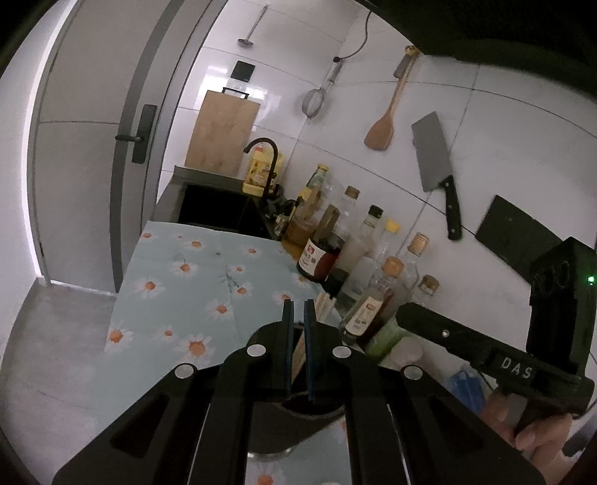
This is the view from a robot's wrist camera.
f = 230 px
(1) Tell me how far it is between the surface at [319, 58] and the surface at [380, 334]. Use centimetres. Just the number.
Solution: 115.0
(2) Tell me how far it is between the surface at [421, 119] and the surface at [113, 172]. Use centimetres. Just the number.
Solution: 123.2
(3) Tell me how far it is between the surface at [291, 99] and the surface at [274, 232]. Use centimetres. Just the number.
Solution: 65.3
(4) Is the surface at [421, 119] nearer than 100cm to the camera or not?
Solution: Yes
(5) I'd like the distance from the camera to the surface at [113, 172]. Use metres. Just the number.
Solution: 0.789
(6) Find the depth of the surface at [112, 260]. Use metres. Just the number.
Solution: 1.011
